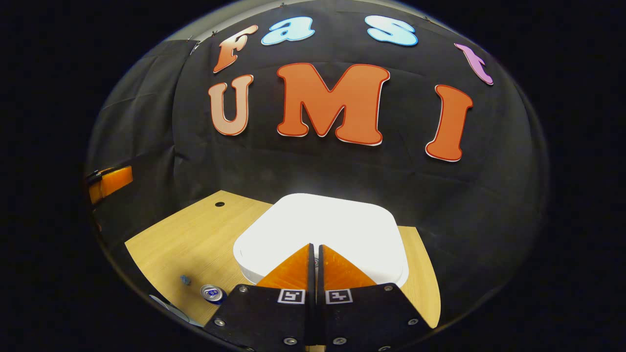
- How much distance separates the camera from the spot at pixel x=220, y=224? Tell me briefly.
- Around 55.8 cm.
- What's the distance from my viewpoint to the desk @ x=195, y=234? Tell me briefly.
- 45.6 cm, roughly.
- How far does the spot at pixel x=224, y=227 lie from the point of view of this shot? Tell me briefly.
- The camera is 54.4 cm from the spot at pixel x=224, y=227.
- Which one's further back, the spot at pixel x=408, y=283 or the spot at pixel x=261, y=161? Tell me briefly.
- The spot at pixel x=261, y=161, it's more distant.
- How far is the spot at pixel x=201, y=242 from where the picture was taken? Tell me briefly.
- It's roughly 42.6 cm from the lens.
- What is the distance between the camera and the spot at pixel x=225, y=224? Tell me briefly.
- Roughly 56.3 cm.
